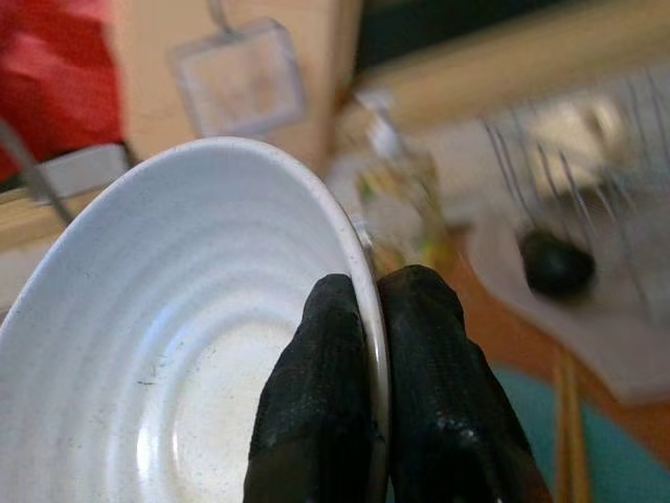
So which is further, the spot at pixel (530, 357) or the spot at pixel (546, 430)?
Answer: The spot at pixel (530, 357)
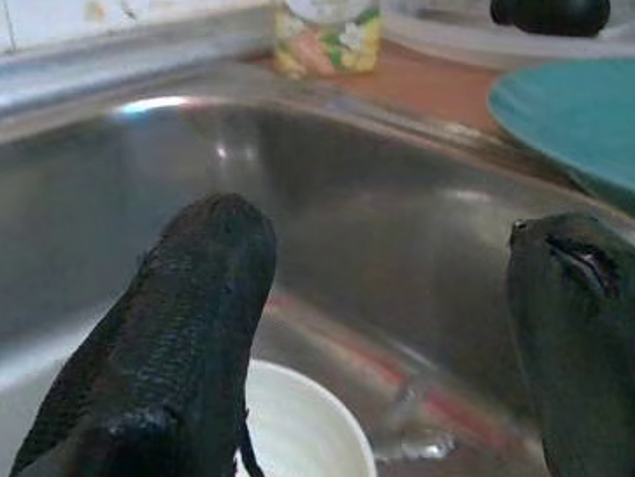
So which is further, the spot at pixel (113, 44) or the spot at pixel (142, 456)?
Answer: The spot at pixel (113, 44)
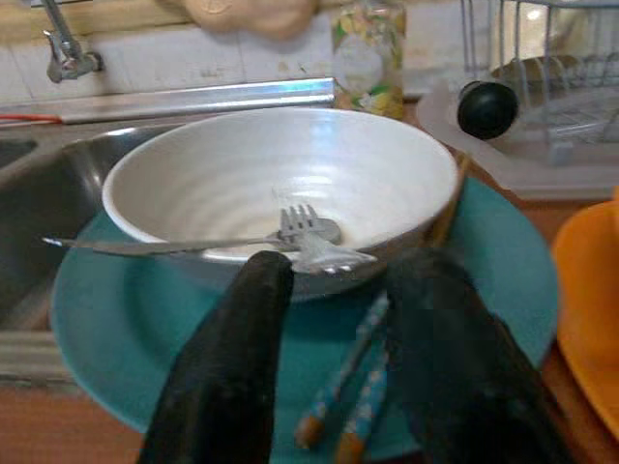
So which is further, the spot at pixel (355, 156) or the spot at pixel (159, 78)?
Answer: The spot at pixel (159, 78)
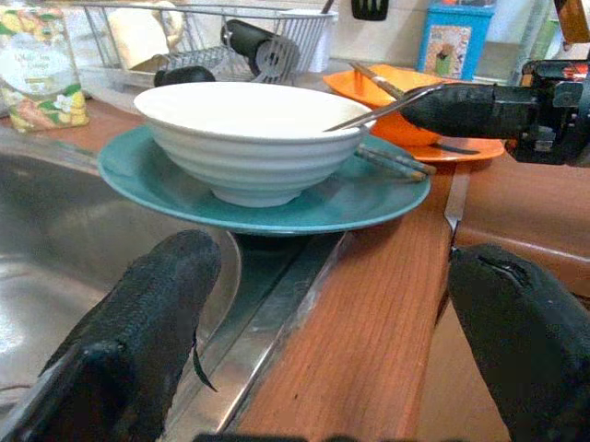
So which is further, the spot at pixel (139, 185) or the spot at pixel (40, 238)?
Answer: The spot at pixel (40, 238)
